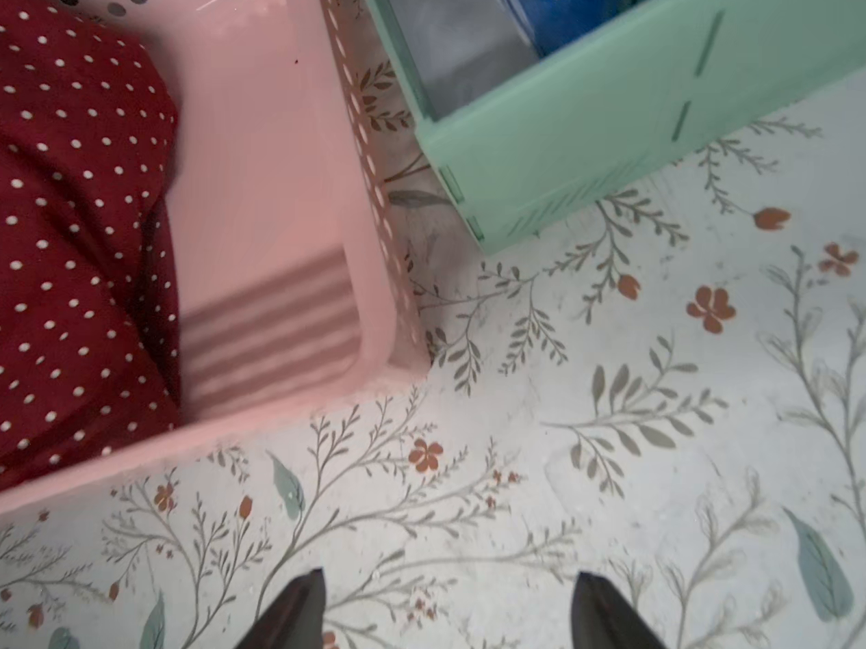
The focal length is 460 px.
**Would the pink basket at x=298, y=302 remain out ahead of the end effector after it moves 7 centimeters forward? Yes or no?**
yes

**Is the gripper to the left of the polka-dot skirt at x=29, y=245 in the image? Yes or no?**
no

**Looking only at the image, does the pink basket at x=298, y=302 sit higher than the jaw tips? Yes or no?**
Yes.

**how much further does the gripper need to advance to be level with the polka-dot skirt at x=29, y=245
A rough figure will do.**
12 centimeters more.

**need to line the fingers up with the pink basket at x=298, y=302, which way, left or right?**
Left, no doubt.

